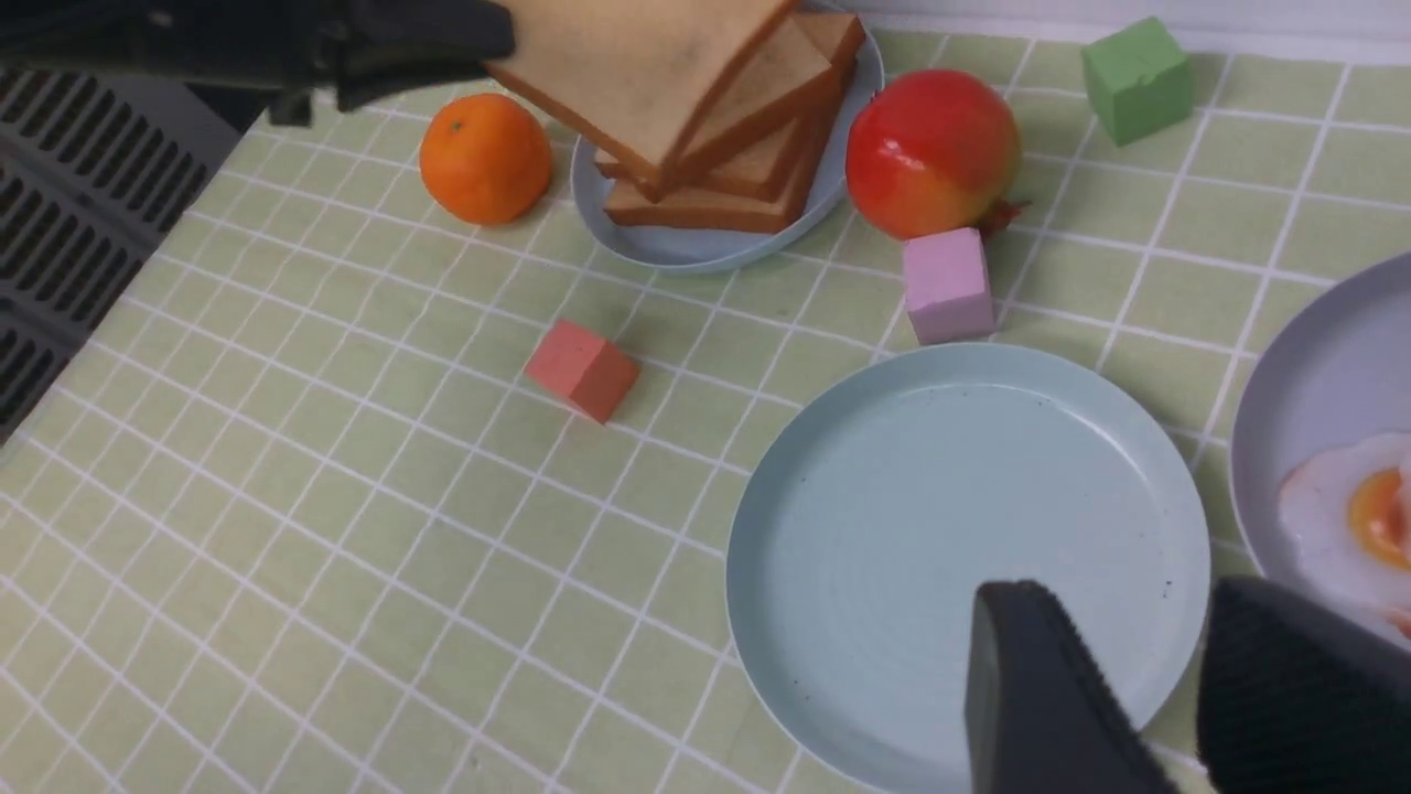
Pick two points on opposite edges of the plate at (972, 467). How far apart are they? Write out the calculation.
Actual size ≈ 18.6 cm
Edges: (737, 649), (1189, 475)
Size in the image = √((1189 − 737)² + (649 − 475)²) = 484 px
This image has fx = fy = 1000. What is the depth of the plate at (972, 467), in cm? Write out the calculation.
Depth = focal length × actual size ÷ size in the image = 1000 × 18.6 ÷ 484 = 38.4 cm
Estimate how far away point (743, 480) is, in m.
0.465
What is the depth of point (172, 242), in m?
0.759
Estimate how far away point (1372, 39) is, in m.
0.438
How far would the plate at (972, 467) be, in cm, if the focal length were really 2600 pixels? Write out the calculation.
Depth = focal length × actual size ÷ size in the image = 2600 × 18.6 ÷ 484 = 99.9 cm
